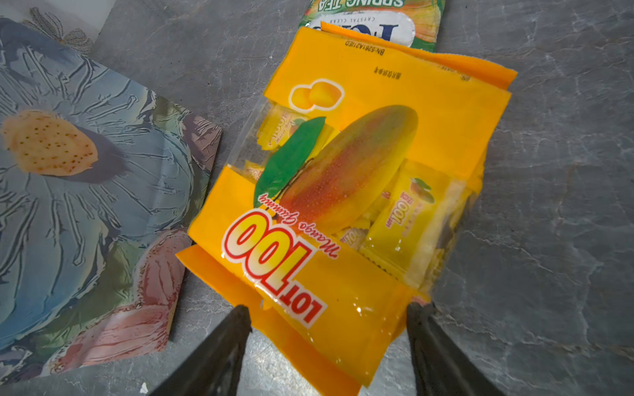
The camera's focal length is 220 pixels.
The three-part move needed to put the fingertips on the paper bag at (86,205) is 0.146 metres left, 0.017 metres up and 0.060 metres forward.
I need to move sideways to line up with the mango pack, and the move is 0.021 metres right.
In the gripper's forward direction, the gap from the tips to the mango pack measures 0.051 metres.
In the tool frame, the up-or-down offset from the tool line to the mango pack is 0.045 metres up.
